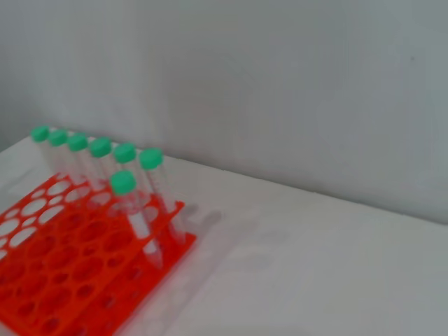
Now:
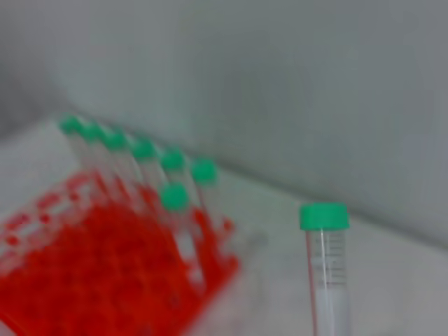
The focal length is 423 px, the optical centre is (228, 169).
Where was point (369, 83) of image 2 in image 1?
[293, 70]
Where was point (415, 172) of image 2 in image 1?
[343, 145]
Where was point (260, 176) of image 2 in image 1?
[219, 165]
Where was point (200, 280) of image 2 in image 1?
[157, 254]
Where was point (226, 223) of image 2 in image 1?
[178, 203]
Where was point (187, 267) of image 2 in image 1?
[144, 244]
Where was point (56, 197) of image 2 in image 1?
[30, 199]
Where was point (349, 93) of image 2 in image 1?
[279, 80]
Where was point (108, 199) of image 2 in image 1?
[77, 195]
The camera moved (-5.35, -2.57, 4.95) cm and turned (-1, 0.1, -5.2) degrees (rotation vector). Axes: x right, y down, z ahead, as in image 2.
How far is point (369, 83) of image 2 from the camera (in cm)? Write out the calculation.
In image 1: (293, 70)
Lens distortion: small
Corrected for the turn = (293, 70) rotated by (1, -0.1, 5.2) degrees = (302, 69)
Shift in x = 302 - 369 = -67 px
Pixels from centre = 302 - 228 = 74 px
Depth = (focal length × move right - pixels from centre × move ahead) / shift = (423 × (-5.35) - 74 × 4.95) / (-67) = (-2263.05 - 366.3) / (-67) = -2629.35 / (-67) = 39.2 cm
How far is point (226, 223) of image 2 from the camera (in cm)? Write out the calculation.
In image 1: (178, 203)
Lens distortion: small
Corrected for the turn = (178, 203) rotated by (1, -0.1, 5.2) degrees = (175, 191)
Shift in x = 175 - 226 = -51 px
Pixels from centre = 175 - 228 = -53 px
Depth = (focal length × move right - pixels from centre × move ahead) / shift = (423 × (-5.35) - (-53) × 4.95) / (-51) = (-2263.05 - (-262.35)) / (-51) = -2000.7 / (-51) = 39.2 cm
